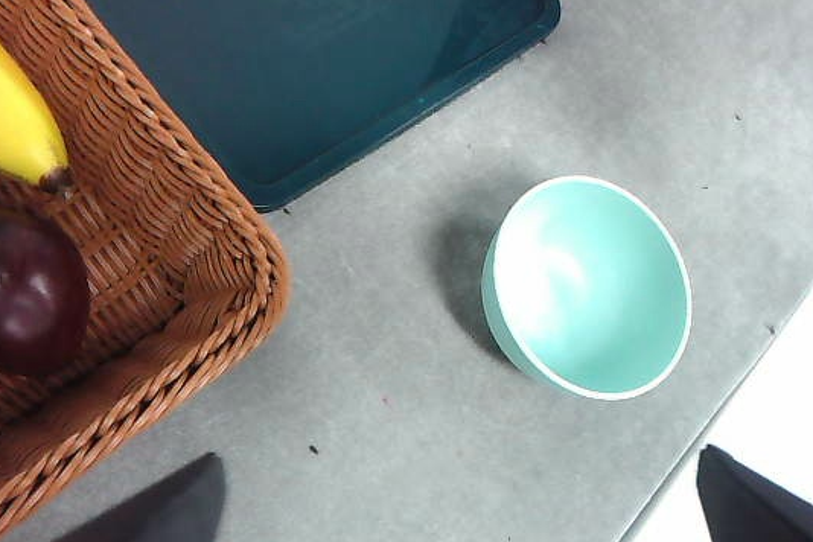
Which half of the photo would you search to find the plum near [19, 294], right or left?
left
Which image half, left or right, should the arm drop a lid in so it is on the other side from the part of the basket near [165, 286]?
right
